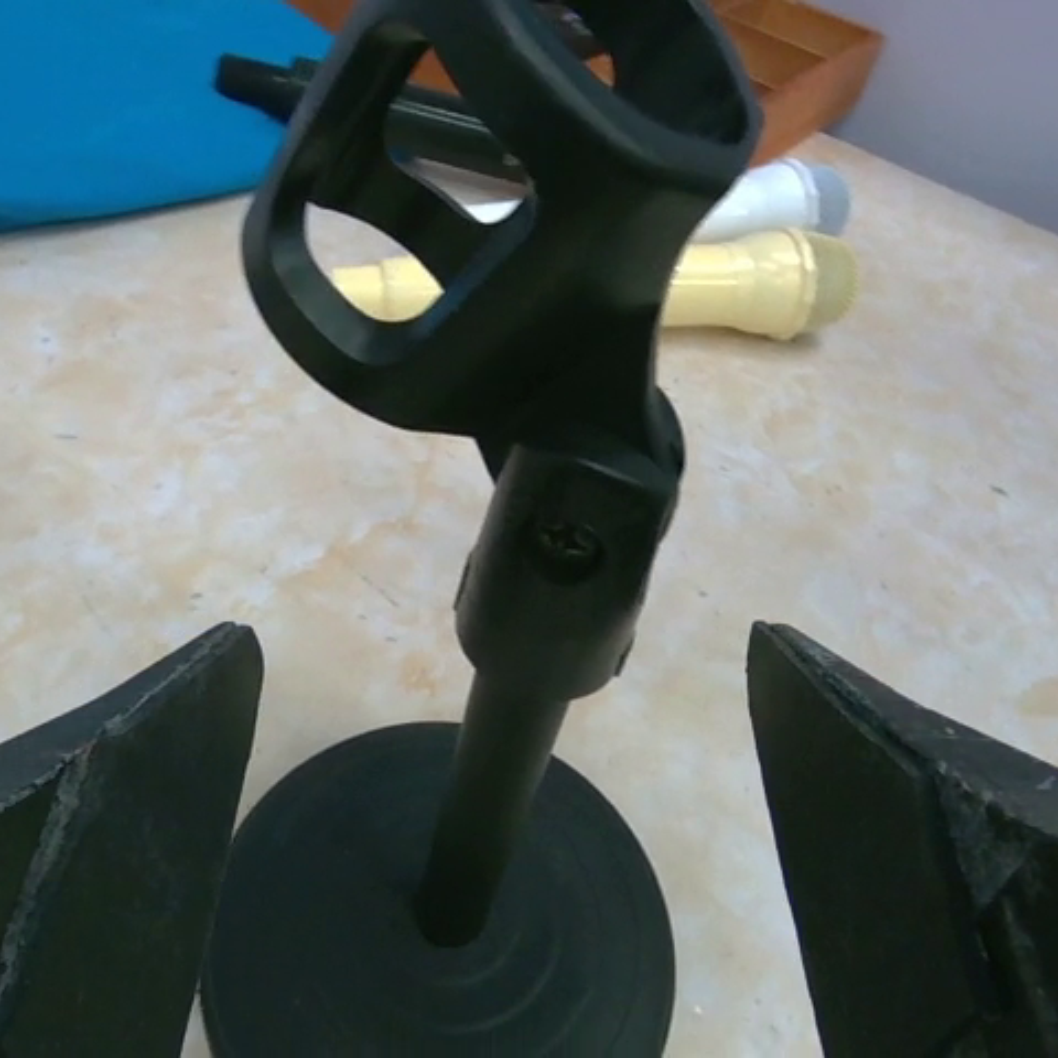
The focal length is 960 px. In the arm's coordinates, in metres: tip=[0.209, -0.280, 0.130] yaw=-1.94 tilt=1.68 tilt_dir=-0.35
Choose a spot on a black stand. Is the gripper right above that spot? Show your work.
Black stand: at (441, 924)
Going straight down, the gripper lands at: (461, 815)
Offset right in the image: about 0.001 m
Offset up in the image: about -0.004 m
Image right, in the arm's axes = (cos(yaw), sin(yaw)) = (cos(-1.94), sin(-1.94)) = (-0.361, -0.933)
Image up, in the arm's axes = (-sin(yaw), cos(yaw)) = (0.933, -0.361)
Move = offset right * image right + offset up * image up = 0.001 * (-0.361, -0.933) + (-0.004) * (0.933, -0.361) = (-0.004, 0.001) m
New position = tip + move = (0.209, -0.280) + (-0.004, 0.001) = (0.205, -0.279) m
Length of the move = sqrt((-0.004)^2 + 0.001^2) = 0.004 m
Lined up (within 0.02 m)? 0.004 < 0.02, so yes
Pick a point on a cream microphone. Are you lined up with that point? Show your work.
Cream microphone: at (768, 285)
Going straight down, the gripper lands at: (461, 815)
Offset right in the image: about 0.127 m
Offset up in the image: about 0.278 m
Image right, in the arm's axes = (cos(yaw), sin(yaw)) = (cos(-1.94), sin(-1.94)) = (-0.361, -0.933)
Image up, in the arm's axes = (-sin(yaw), cos(yaw)) = (0.933, -0.361)
Move = offset right * image right + offset up * image up = 0.127 * (-0.361, -0.933) + 0.278 * (0.933, -0.361) = (0.214, -0.219) m
New position = tip + move = (0.209, -0.280) + (0.214, -0.219) = (0.423, -0.499) m
Length of the move = sqrt(0.214^2 + (-0.219)^2) = 0.306 m
Lined up (within 0.02 m)? 0.306 >= 0.02, so no
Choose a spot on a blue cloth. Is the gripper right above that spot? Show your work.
Blue cloth: at (34, 109)
Going straight down, the gripper lands at: (461, 815)
Offset right in the image: about -0.204 m
Offset up in the image: about 0.345 m
Image right, in the arm's axes = (cos(yaw), sin(yaw)) = (cos(-1.94), sin(-1.94)) = (-0.361, -0.933)
Image up, in the arm's axes = (-sin(yaw), cos(yaw)) = (0.933, -0.361)
Move = offset right * image right + offset up * image up = -0.204 * (-0.361, -0.933) + 0.345 * (0.933, -0.361) = (0.396, 0.066) m
New position = tip + move = (0.209, -0.280) + (0.396, 0.066) = (0.605, -0.214) m
Length of the move = sqrt(0.396^2 + 0.066^2) = 0.401 m
Lined up (within 0.02 m)? 0.401 >= 0.02, so no
